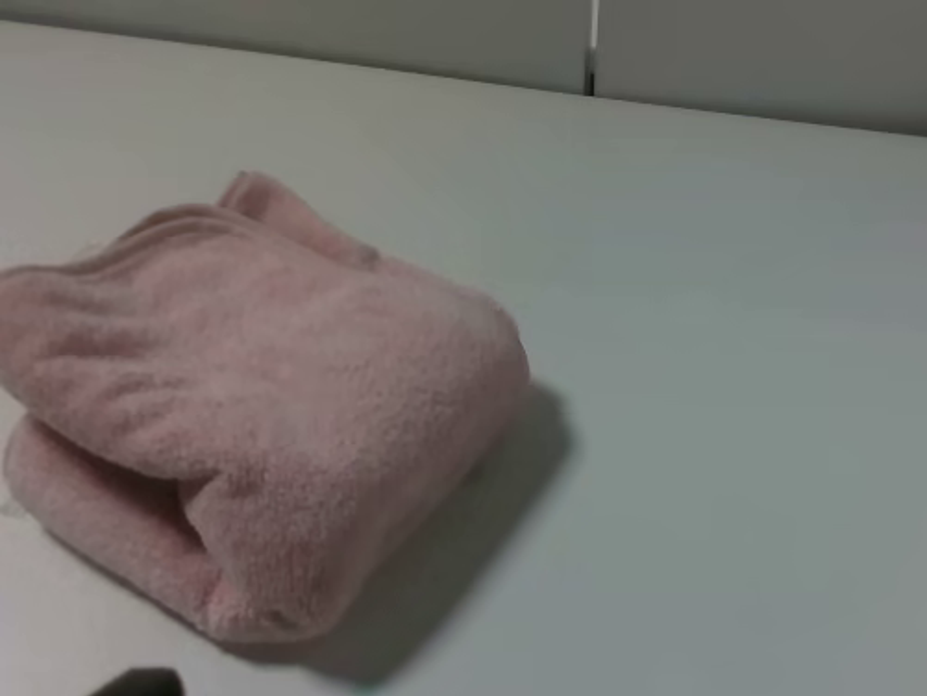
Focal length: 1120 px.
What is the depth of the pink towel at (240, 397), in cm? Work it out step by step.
Physical size ≈ 17.7 cm
Endpoints: (37, 266), (424, 515)
Apparent size = √((424 − 37)² + (515 − 266)²) = 460 px
Depth = focal length × physical size / apparent size = 1120 × 17.7 / 460 = 43.1 cm
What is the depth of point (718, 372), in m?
0.53
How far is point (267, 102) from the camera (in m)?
0.67
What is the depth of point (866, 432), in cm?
50.5
